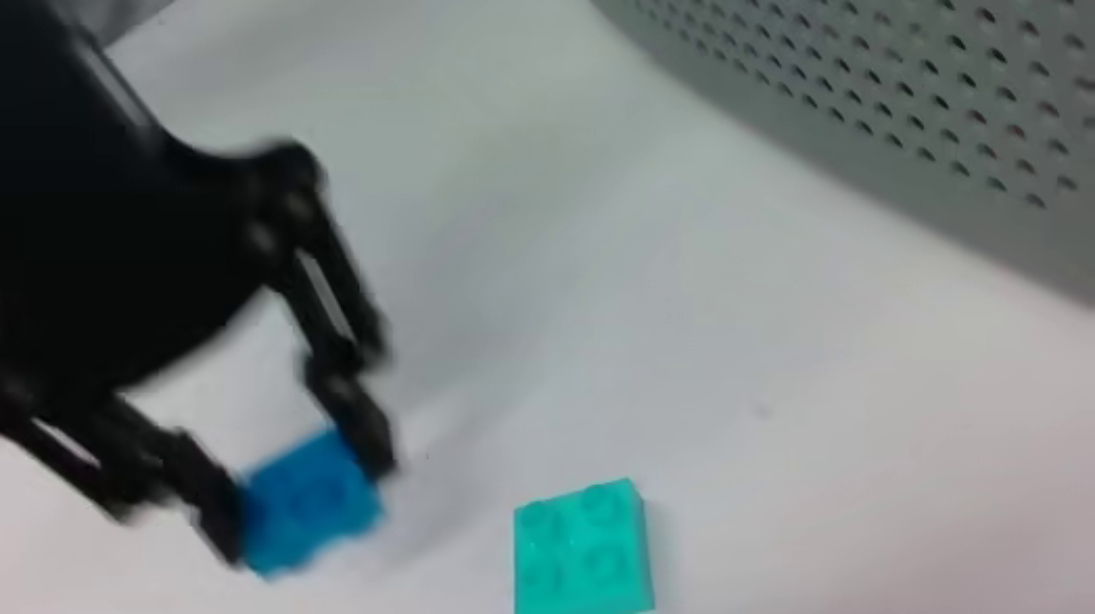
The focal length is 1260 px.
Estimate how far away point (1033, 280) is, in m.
0.31
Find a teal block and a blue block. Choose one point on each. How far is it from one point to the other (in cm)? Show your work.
Teal block: pixel (581, 544), depth ≈ 30.2 cm
Blue block: pixel (308, 498), depth ≈ 30.7 cm
Gap across the image ≈ 6.6 cm
Depth gap = 30.7 - 30.2 = 0.5 cm
Distance = √(gap across the image² + depth gap²) = √(6.6² + 0.5²) = 6.6 cm
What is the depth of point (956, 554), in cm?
26.9
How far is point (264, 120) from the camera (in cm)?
56.8
